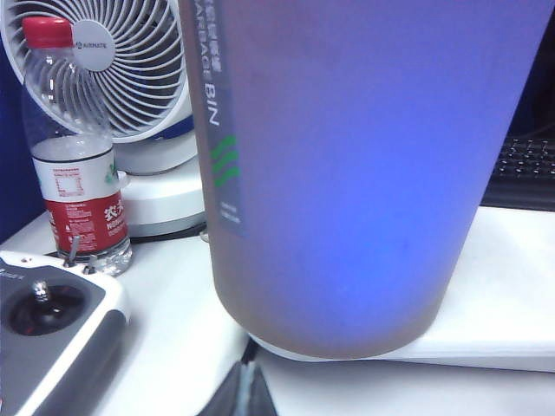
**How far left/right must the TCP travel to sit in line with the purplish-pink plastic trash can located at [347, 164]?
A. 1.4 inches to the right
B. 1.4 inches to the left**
A

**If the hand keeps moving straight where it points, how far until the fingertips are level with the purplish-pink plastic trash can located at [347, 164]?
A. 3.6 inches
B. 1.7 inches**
A

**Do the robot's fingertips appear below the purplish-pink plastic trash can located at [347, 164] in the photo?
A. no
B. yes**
B

